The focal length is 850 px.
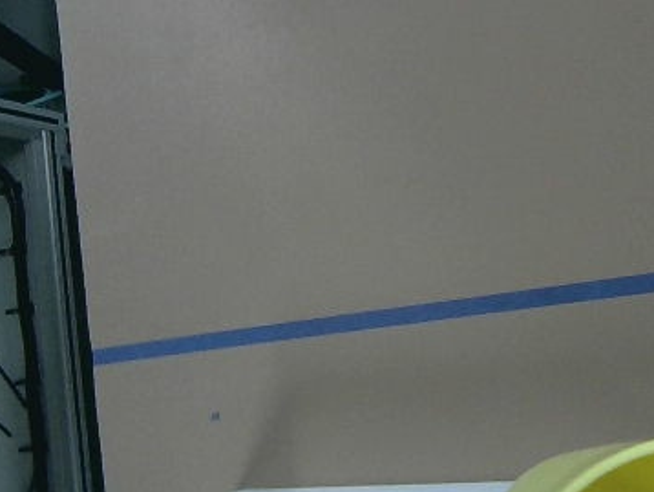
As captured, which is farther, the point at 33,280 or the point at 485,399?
the point at 33,280

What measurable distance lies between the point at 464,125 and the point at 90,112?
0.787ft

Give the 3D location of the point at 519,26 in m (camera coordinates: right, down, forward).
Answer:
(0.104, -0.119, 0.446)

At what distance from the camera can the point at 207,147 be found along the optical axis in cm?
51.7

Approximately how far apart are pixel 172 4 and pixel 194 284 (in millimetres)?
171

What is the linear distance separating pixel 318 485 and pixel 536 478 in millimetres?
297

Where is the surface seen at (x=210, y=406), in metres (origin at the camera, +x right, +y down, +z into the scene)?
(-0.066, 0.092, 0.513)

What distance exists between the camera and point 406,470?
468mm

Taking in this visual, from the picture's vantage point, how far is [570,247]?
435 millimetres

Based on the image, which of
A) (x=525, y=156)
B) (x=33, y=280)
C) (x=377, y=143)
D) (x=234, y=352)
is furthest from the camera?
(x=33, y=280)

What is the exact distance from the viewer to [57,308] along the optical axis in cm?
142.8

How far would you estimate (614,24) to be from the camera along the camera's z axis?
427 millimetres

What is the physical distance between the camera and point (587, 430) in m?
0.431

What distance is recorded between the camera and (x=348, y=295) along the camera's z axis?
482 mm

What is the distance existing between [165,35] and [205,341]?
0.613ft

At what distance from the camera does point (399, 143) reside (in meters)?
0.471

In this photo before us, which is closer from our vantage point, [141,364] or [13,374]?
[141,364]

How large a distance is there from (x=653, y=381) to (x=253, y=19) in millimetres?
304

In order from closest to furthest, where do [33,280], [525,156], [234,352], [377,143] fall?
1. [525,156]
2. [377,143]
3. [234,352]
4. [33,280]

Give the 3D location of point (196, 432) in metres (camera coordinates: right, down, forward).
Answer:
(-0.075, 0.107, 0.516)

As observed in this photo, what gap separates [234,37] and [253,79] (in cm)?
2.9

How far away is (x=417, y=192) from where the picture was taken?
46.7 cm

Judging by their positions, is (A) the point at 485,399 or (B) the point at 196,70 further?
(B) the point at 196,70
